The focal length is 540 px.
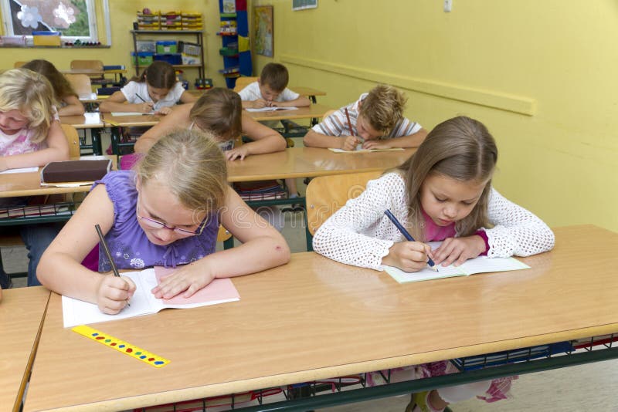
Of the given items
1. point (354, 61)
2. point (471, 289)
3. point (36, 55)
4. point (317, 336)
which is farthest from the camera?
point (36, 55)

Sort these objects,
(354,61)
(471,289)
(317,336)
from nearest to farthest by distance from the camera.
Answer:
(317,336)
(471,289)
(354,61)

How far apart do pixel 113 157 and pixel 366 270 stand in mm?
1697

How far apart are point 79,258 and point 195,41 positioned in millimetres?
8166

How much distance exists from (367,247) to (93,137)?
3069 millimetres

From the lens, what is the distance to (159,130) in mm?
2605

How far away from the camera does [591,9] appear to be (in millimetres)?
2469

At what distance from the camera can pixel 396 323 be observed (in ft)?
3.40

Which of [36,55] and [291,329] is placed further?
[36,55]

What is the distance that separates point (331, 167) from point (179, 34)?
23.1ft

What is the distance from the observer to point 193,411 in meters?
1.03

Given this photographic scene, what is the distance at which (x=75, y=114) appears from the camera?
3.77m

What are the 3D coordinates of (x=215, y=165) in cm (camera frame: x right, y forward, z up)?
(-21, 123, 9)

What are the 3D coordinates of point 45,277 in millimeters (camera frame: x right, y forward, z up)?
(-549, 1119, -149)

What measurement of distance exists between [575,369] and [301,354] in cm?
161

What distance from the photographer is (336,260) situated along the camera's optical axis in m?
1.36

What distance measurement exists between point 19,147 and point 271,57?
5.91m

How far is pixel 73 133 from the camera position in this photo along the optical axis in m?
2.57

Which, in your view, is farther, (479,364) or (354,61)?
(354,61)

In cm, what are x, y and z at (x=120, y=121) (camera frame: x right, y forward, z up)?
(-119, 340, 54)

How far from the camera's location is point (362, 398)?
41.7 inches

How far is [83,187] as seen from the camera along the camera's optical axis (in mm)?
2072

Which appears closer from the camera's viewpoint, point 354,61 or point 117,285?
point 117,285
